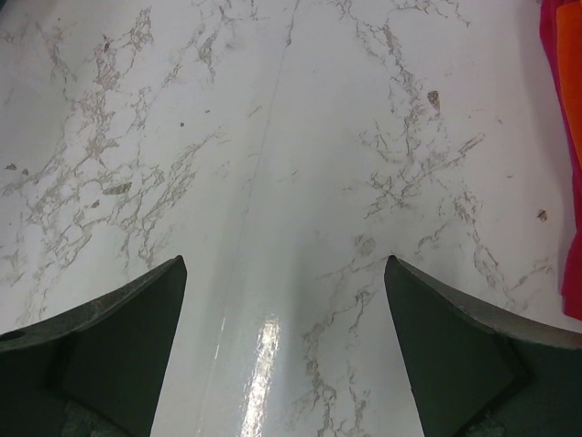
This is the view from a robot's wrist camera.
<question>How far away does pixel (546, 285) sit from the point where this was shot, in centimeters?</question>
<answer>18.3 cm</answer>
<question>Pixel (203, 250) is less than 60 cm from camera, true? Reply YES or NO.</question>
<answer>YES</answer>
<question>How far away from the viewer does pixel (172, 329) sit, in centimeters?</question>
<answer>13.5 cm</answer>
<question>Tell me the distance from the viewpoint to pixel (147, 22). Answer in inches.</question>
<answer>13.0 in</answer>
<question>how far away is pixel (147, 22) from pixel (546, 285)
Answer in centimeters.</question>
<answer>37.4 cm</answer>
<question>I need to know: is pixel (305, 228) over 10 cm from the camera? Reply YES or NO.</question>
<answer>YES</answer>
